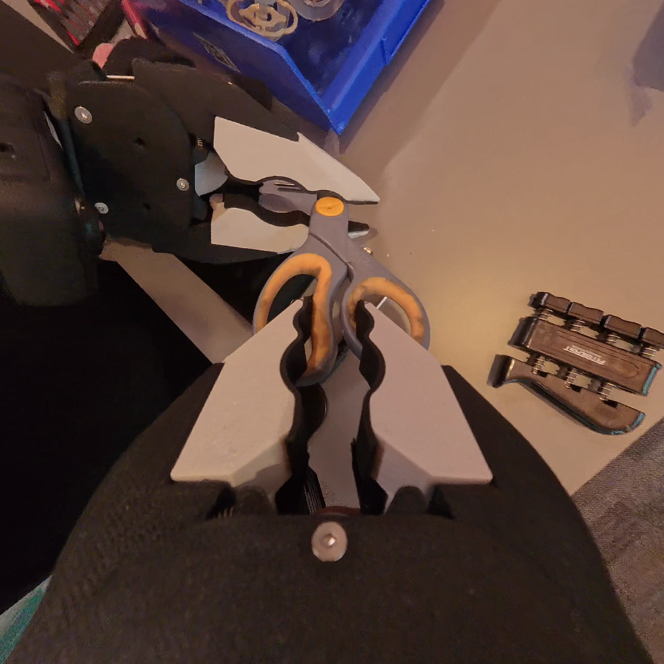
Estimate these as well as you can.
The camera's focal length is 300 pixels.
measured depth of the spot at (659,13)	21 centimetres.
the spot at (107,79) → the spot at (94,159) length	4 centimetres.
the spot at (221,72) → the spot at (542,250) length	36 centimetres.
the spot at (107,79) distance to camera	14 centimetres.
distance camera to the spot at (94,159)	14 centimetres.
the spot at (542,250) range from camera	23 centimetres.
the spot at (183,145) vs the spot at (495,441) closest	The spot at (495,441).
